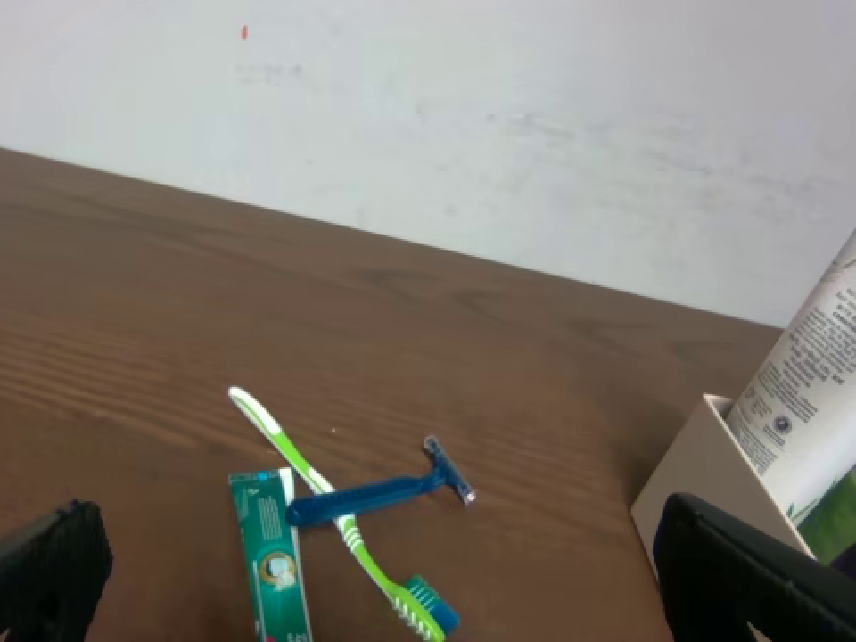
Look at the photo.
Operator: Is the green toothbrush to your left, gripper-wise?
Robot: No.
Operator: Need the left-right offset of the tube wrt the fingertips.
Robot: My estimate is 201 millimetres right.
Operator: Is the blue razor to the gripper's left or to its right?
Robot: I'm going with left.
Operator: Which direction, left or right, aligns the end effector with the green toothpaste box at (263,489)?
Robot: Left!
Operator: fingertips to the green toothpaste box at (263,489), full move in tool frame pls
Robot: Move the gripper 53 millimetres left, 132 millimetres down and 155 millimetres forward.
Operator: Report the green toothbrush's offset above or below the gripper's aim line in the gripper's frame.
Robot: Target offset 154 millimetres down.
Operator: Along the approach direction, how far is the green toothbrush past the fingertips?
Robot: 108 millimetres forward.
